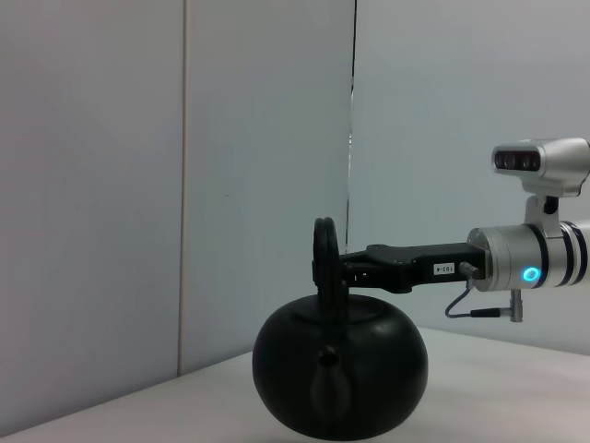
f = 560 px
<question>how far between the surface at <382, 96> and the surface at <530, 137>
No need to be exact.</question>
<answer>It comes to 241mm.</answer>
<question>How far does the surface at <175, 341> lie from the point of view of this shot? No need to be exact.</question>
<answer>It's 646mm away.</answer>
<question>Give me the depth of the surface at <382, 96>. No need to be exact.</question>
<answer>I'd estimate 931mm.</answer>
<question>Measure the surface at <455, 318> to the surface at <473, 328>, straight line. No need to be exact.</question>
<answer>Best guess: 29mm.</answer>
